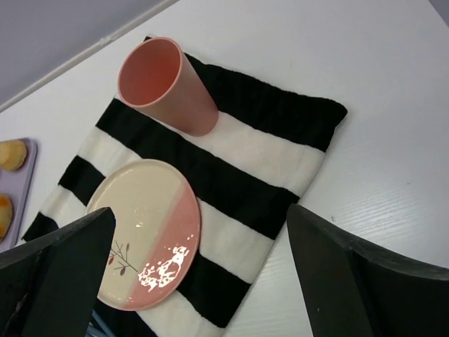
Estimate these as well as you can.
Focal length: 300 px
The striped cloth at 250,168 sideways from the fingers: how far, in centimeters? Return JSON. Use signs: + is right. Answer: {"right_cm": 5.7}
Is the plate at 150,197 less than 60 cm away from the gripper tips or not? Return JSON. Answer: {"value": true}
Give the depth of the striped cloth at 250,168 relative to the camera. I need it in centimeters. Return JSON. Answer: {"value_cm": 38.2}
